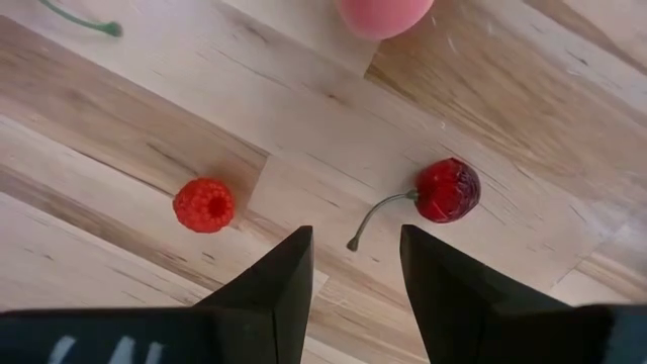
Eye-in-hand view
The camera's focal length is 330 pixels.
Input: Which direction, right or left, is a sideways-moving arm going if it passes over the raspberry at [204, 205] before the dark red cherry at [445, 190]?
Output: Right
Input: When the raspberry at [204, 205] is dragged toward the photo's centre, which side of it leads, right or left?
Output: Right
Input: If the dark red cherry at [445, 190] were pushed a little toward the right edge of the frame, would it get farther from the centre?
Output: Yes
